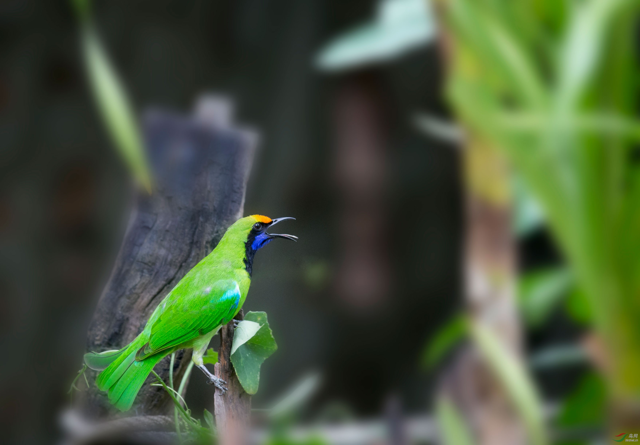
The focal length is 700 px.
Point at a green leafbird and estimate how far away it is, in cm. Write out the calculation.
Location: (188, 312)
Edge pixels: (109, 401), (280, 219)
Size in pixels = √((280 - 109)² + (401 - 219)²) = 250 px
True size ≈ 16.3 cm
Depth = focal length · true size / size in pixels = 700 · 16.3 / 250 = 45.6 cm
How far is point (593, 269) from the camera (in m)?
0.649
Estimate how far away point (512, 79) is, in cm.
63.7
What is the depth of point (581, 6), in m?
0.629
